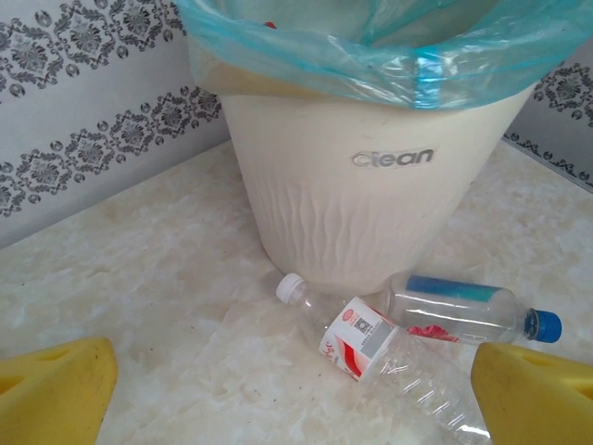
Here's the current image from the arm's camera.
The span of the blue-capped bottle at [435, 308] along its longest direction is 162 mm.
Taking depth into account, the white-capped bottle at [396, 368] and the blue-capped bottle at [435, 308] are 74 mm apart.
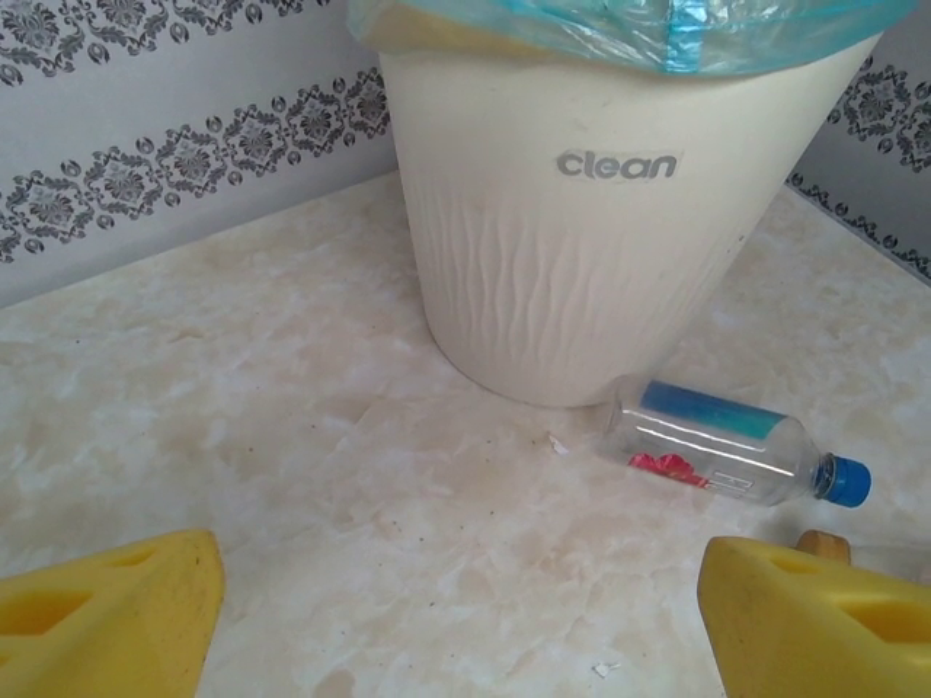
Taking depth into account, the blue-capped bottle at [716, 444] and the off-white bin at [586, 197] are 201 mm apart.
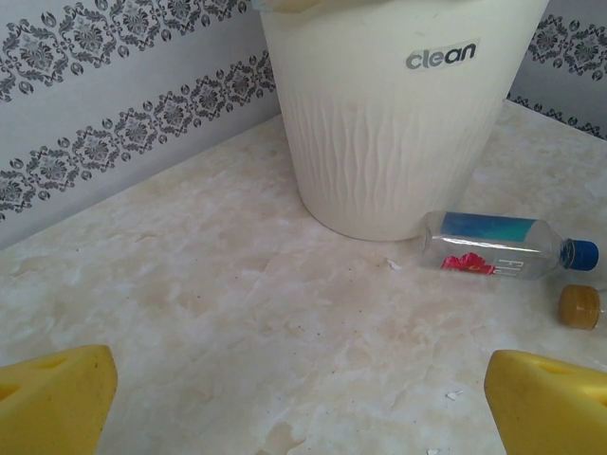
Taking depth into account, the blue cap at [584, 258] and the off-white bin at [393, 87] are 265 mm apart.
